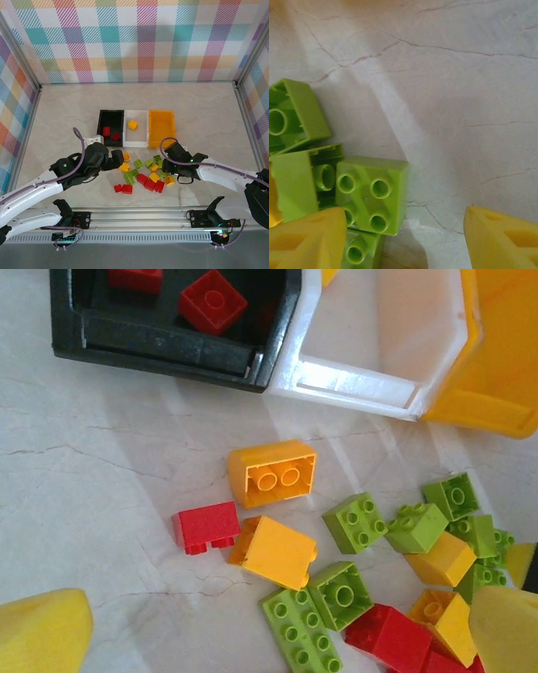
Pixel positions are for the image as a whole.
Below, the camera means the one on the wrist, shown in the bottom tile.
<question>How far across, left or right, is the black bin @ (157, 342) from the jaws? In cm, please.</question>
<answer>6.6 centimeters to the left to line up with the black bin @ (157, 342).</answer>
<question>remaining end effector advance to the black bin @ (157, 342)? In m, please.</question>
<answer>Around 0.148 meters to go.</answer>
